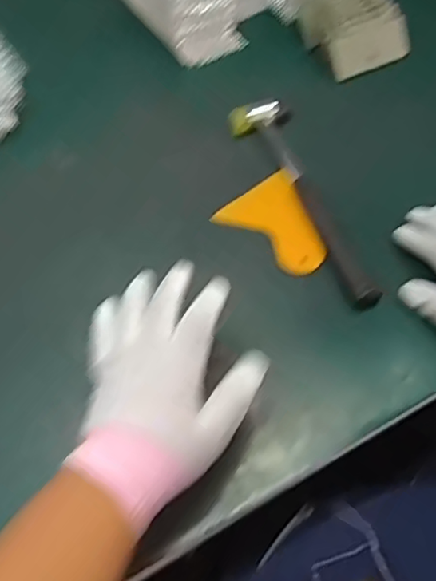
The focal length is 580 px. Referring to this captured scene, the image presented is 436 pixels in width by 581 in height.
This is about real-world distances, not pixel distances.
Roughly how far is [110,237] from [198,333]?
0.751ft

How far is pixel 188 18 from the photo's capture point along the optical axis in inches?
23.73

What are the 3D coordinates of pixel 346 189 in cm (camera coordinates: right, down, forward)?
(14.9, -11.9, 68.4)

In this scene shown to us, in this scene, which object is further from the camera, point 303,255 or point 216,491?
point 303,255

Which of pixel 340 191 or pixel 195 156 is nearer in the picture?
pixel 195 156

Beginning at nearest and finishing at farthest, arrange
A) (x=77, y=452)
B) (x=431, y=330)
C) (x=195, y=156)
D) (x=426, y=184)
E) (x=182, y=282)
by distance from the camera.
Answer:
1. (x=77, y=452)
2. (x=182, y=282)
3. (x=431, y=330)
4. (x=195, y=156)
5. (x=426, y=184)

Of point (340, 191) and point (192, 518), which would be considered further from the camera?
point (340, 191)

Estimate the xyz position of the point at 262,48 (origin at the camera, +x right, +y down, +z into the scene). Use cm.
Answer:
(5.1, -27.7, 65.6)

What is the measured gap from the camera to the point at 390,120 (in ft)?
2.161

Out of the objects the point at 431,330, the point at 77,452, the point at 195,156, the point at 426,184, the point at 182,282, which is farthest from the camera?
the point at 426,184

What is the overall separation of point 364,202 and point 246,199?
0.201m

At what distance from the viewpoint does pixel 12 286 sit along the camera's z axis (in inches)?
22.28

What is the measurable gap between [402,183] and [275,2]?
9.97 inches

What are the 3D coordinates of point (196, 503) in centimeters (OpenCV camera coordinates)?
(-1.5, 14.8, 41.4)

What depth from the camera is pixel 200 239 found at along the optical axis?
50.8 centimetres

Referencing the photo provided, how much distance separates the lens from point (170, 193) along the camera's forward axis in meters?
0.572

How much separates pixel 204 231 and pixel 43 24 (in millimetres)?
365

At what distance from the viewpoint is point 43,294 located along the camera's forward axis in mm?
569

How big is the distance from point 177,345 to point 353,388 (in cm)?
15.3

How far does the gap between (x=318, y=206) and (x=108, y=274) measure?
0.215 meters

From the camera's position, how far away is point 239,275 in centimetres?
49.3

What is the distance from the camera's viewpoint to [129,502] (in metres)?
0.333

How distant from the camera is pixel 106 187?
0.575 m
